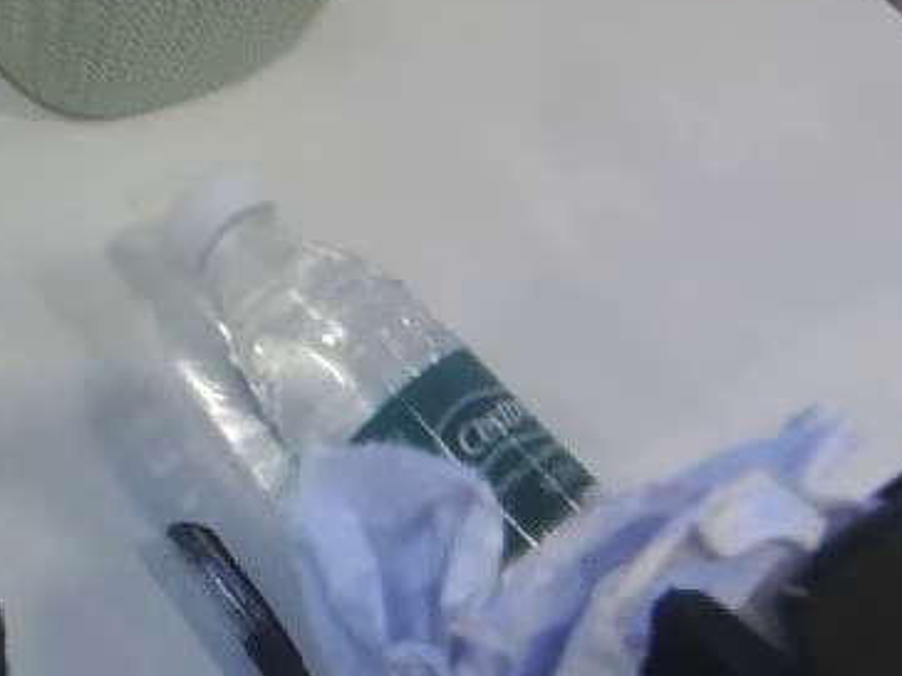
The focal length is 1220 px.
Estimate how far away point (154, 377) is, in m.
0.381
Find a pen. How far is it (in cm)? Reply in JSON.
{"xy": [244, 607], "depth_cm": 34.0}
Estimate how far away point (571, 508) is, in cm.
33.2
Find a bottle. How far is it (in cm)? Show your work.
Pixel: (343, 355)
Endpoints: (289, 447), (427, 309)
Apparent span = √((427 − 289)² + (447 − 309)²) = 195 px
Real span ≈ 5.9 cm
Depth = focal length × real span / apparent span = 1220 × 5.9 / 195 = 36.9 cm
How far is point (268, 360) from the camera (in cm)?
36.7
